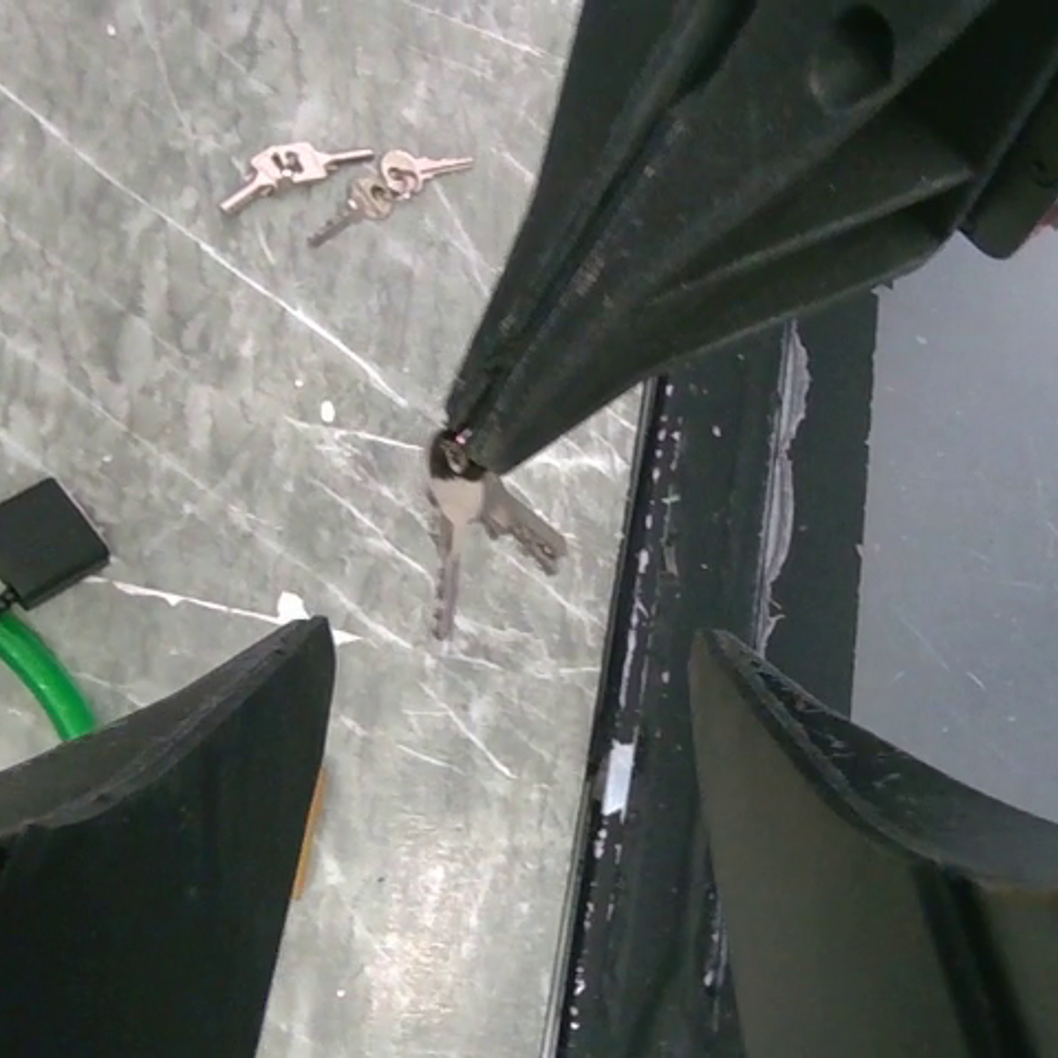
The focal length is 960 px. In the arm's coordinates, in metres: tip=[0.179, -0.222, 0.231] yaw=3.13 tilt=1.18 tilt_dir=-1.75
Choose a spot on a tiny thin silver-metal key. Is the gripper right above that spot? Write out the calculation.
Tiny thin silver-metal key: at (404, 170)
Going straight down, the gripper lands at: (305, 725)
Offset right in the picture ≈ 0.021 m
Offset up in the picture ≈ 0.234 m
Picture right, in the arm's axes = (cos(yaw), sin(yaw)) = (cos(3.13), sin(3.13)) = (-1.000, 0.012)
Picture up, in the arm's axes = (-sin(yaw), cos(yaw)) = (-0.012, -1.000)
Move = offset right × picture right + offset up × picture up = 0.021 × (-1.000, 0.012) + 0.234 × (-0.012, -1.000) = (-0.024, -0.234) m
Target = tip + move = (0.179, -0.222) + (-0.024, -0.234) = (0.155, -0.456) m
Length of the move = √((-0.024)² + (-0.234)²) = 0.235 m
Lined up (within 0.02 m)? 0.235 ≥ 0.02, so no
